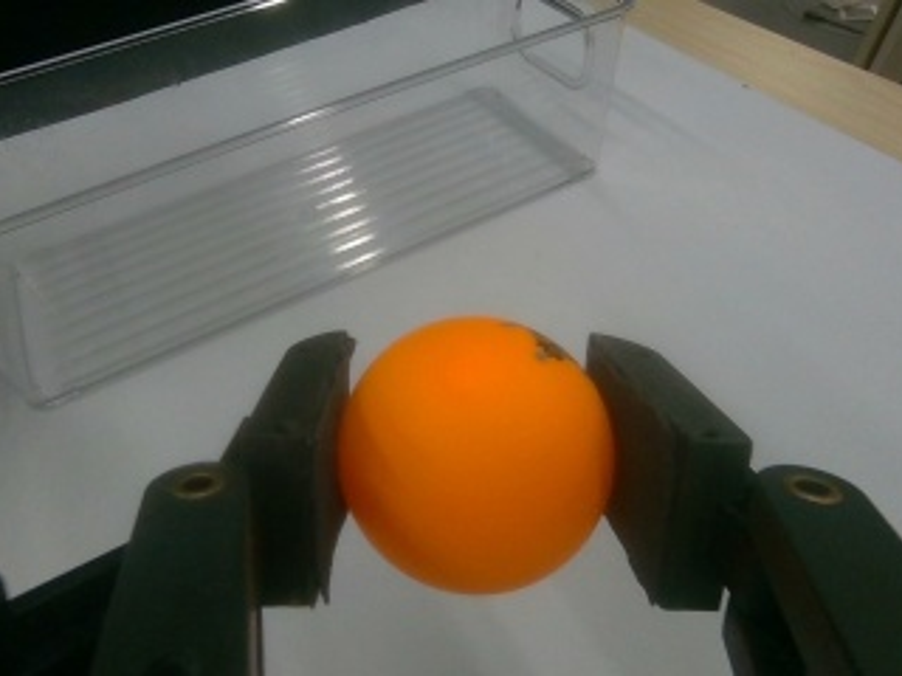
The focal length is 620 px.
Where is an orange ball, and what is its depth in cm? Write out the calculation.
Position in the image: (474, 443)
Edges: (476, 319), (476, 592)
Size in the image = 592 − 319 = 273 px
True size ≈ 3.6 cm
Depth = focal length × true size / size in the image = 620 × 3.6 / 273 = 8.2 cm
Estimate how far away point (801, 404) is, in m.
0.195
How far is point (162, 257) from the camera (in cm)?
26.2
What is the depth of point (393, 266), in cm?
25.0
